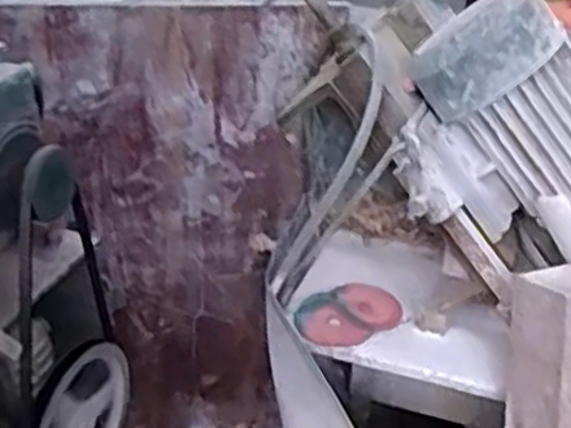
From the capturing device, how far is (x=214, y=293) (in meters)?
1.350

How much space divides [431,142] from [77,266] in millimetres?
447

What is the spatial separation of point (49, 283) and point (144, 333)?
1.345 feet

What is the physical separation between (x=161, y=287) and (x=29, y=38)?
445 mm

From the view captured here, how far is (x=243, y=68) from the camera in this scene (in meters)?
1.137

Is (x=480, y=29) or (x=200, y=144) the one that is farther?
(x=200, y=144)

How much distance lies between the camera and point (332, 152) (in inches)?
42.74

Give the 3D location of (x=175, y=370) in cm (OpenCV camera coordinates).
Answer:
(-18.5, 26.5, 143.3)

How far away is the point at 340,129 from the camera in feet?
3.542

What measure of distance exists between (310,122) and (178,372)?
0.568 meters

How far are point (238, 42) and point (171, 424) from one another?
739mm

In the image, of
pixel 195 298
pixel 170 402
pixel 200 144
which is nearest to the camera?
pixel 200 144

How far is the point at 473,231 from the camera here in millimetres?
869

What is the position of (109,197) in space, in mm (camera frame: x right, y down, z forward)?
(-249, -23, 1210)

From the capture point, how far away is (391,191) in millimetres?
1105

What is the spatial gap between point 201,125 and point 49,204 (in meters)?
0.362

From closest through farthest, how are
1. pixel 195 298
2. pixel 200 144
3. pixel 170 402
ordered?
1. pixel 200 144
2. pixel 195 298
3. pixel 170 402

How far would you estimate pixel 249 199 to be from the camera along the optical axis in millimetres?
1275

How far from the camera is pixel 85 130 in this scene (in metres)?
1.131

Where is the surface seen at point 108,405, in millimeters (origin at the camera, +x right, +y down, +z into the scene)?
(-219, 238, 1057)

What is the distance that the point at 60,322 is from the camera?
1.021 metres

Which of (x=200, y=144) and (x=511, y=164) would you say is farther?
(x=200, y=144)

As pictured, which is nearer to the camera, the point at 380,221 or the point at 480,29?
the point at 480,29
